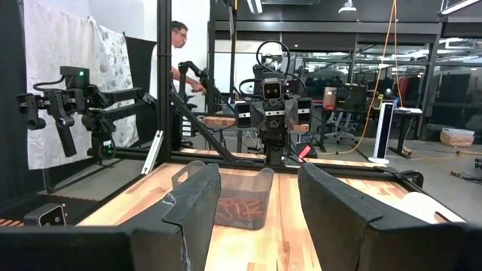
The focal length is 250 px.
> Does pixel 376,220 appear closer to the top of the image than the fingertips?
No.
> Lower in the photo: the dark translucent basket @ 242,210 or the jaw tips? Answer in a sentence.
In the photo, the dark translucent basket @ 242,210 appears lower than the jaw tips.
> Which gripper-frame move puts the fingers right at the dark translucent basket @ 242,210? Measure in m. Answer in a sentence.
My fingers reach the dark translucent basket @ 242,210 once I move 0.008 m left, 0.232 m down and 0.274 m forward.
